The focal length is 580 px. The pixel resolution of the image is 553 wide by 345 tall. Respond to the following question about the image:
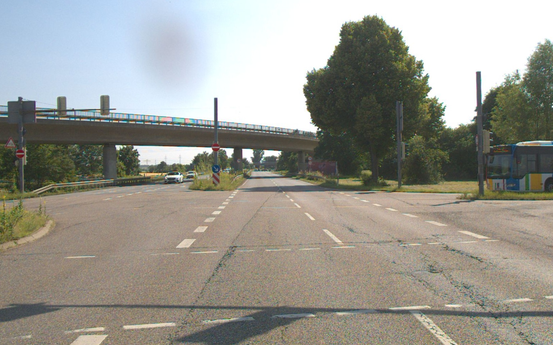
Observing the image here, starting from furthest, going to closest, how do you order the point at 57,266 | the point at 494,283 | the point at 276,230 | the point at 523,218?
the point at 523,218 > the point at 276,230 > the point at 57,266 > the point at 494,283

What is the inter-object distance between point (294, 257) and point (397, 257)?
71.0 inches

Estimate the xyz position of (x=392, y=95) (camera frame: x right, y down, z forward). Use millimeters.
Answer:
(10068, -6425, 50375)

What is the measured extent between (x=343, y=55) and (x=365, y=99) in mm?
5463

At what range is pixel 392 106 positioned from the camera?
50.4 meters

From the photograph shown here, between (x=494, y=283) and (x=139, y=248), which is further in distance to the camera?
(x=139, y=248)

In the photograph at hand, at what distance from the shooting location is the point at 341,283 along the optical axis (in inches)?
308

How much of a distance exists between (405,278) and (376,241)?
4598 mm

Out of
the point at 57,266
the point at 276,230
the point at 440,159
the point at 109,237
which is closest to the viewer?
the point at 57,266

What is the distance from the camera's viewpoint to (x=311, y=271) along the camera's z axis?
29.1ft

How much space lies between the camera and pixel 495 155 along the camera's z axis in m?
34.1

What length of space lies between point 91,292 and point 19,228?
7.12m

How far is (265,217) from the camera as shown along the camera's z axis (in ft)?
61.9

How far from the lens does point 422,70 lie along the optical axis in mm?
51559

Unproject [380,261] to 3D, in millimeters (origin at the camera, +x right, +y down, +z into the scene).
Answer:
(1758, 1431, 9866)

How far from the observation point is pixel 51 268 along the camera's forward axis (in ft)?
29.6

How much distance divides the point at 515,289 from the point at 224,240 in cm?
651

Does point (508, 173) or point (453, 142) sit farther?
point (453, 142)

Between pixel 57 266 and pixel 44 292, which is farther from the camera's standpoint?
pixel 57 266

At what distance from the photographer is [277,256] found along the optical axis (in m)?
10.3

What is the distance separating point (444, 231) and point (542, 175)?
22.0 m

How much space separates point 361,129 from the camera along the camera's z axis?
5082 centimetres

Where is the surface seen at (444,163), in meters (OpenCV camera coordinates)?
(22.33, -1.11, 77.00)
